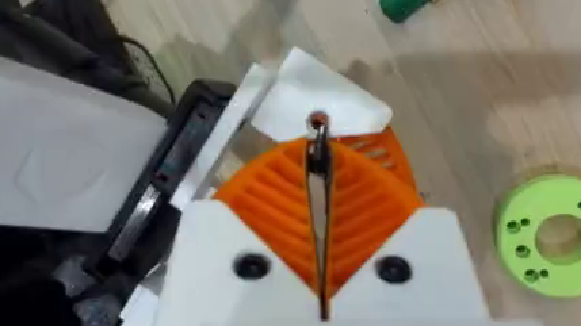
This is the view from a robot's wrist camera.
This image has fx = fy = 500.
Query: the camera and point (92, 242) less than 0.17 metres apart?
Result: No
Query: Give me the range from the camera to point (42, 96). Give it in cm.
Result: 17.4
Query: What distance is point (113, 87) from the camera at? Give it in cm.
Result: 23.2
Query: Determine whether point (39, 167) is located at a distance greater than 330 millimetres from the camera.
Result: No
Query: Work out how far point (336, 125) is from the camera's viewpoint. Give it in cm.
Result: 21.3
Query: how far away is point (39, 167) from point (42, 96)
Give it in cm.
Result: 2.7
